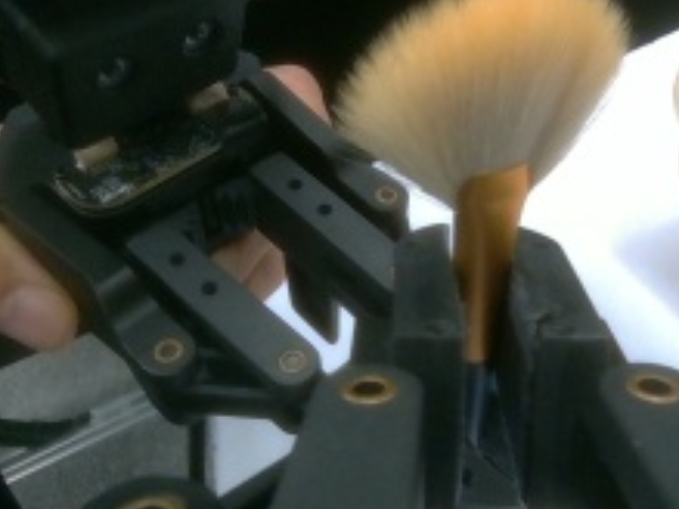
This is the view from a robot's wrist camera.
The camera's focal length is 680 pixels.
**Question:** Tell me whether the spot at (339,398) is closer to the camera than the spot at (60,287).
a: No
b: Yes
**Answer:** b

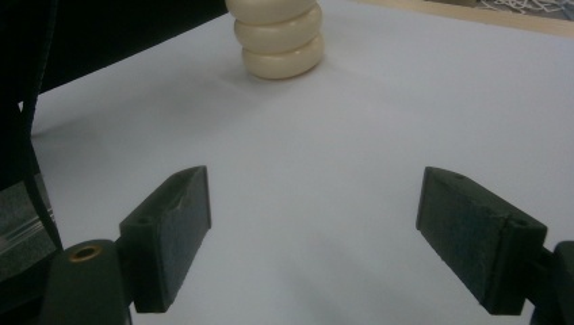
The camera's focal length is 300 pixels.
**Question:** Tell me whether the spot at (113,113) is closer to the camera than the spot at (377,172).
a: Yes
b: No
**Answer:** b

